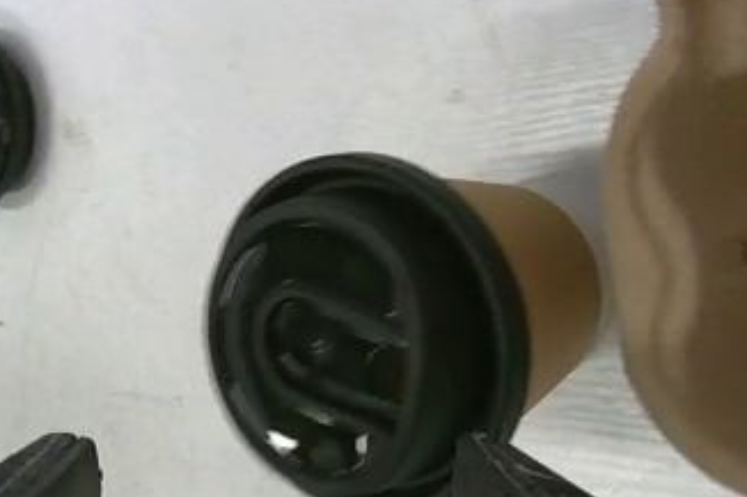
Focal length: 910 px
<question>how much do we shift the wrist sideways to center the fingers on the black lid @ (x=365, y=314)
Report lengths in cm. Leave out the unit. Positive means right.</question>
<answer>+2.2</answer>
<question>Give me the depth of the black lid @ (x=365, y=314). Report lengths in cm. Leave out the unit.</question>
<answer>20.0</answer>
